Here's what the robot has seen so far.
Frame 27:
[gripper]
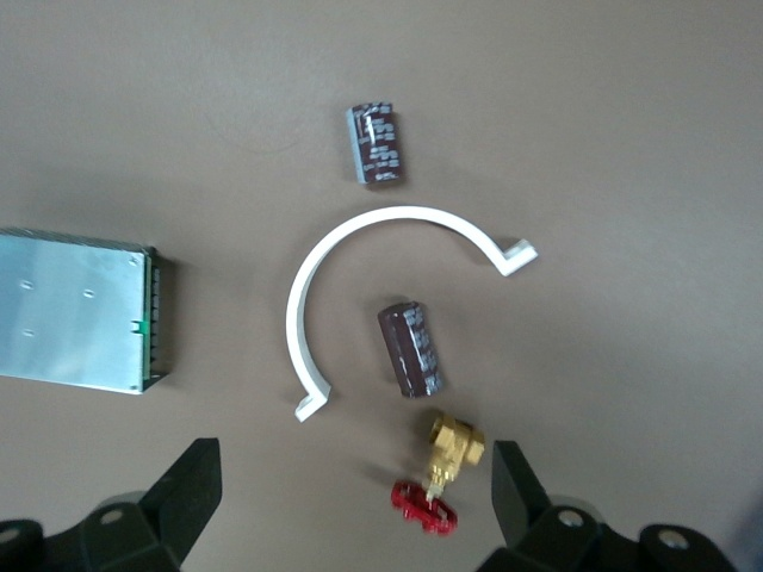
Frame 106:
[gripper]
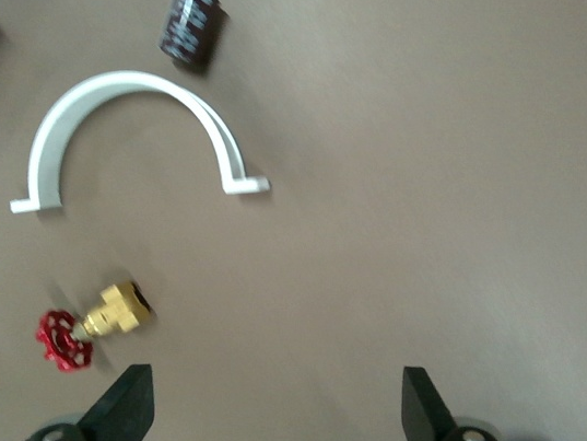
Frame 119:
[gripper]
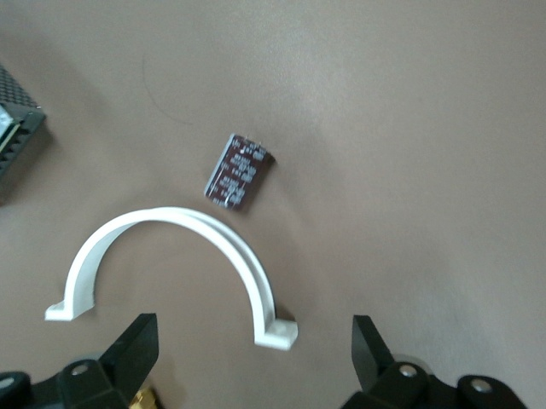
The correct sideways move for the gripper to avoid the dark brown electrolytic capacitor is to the right.
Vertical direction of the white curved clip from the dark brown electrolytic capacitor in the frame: down
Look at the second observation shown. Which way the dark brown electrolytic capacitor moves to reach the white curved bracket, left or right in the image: left.
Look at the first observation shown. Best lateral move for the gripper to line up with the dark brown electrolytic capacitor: right.
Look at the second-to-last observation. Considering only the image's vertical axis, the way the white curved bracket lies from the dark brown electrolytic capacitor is down.
